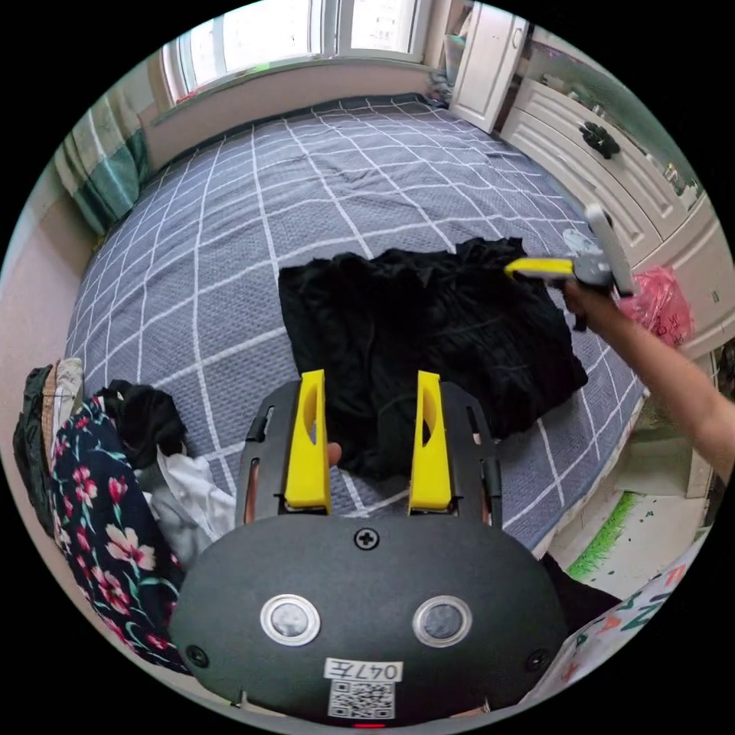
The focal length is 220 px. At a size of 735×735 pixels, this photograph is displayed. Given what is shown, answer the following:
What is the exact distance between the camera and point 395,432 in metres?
0.272

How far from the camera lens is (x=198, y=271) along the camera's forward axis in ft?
1.122

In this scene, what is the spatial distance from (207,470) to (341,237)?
0.481 metres

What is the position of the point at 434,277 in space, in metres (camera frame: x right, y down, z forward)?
(0.110, -0.162, 0.336)

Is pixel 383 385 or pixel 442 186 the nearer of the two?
pixel 383 385

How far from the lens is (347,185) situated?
43.6 centimetres

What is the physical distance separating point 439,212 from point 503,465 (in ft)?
1.834

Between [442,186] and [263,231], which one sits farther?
[442,186]

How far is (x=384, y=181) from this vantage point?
44.9 cm

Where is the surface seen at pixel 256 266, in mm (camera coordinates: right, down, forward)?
(-217, -204, 351)

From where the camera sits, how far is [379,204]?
1.389 ft

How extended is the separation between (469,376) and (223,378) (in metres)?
0.382

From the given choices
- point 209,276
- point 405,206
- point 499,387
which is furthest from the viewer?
point 405,206

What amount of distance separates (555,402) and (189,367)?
648mm

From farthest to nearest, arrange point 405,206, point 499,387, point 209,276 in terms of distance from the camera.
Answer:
point 405,206
point 209,276
point 499,387

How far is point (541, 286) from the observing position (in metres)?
0.353

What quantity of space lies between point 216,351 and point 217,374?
0.041m

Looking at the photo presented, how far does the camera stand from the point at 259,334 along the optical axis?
1.055 feet

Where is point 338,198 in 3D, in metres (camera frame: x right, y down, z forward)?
(-0.077, -0.423, 0.419)

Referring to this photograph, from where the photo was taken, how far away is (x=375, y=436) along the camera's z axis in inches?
11.35

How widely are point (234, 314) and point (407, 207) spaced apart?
45.0 cm

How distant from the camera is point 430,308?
31.8 cm

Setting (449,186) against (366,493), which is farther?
(449,186)
